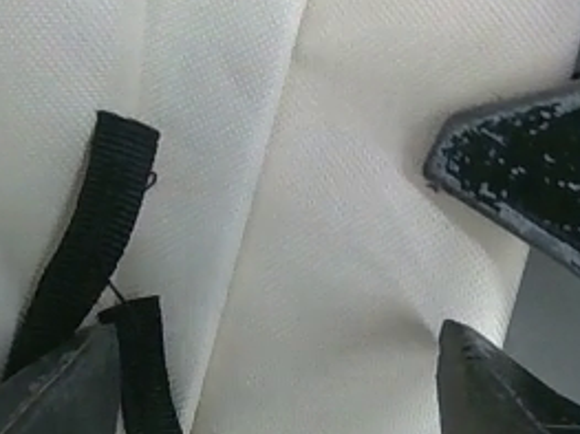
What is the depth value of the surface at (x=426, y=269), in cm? Around 15 cm
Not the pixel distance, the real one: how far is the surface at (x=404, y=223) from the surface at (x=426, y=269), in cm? Around 1 cm
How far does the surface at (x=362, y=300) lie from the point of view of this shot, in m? Around 0.15 m
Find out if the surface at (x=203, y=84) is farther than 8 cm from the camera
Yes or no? Yes
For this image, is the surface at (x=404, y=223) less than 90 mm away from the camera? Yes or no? No
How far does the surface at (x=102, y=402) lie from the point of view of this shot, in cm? Around 13 cm
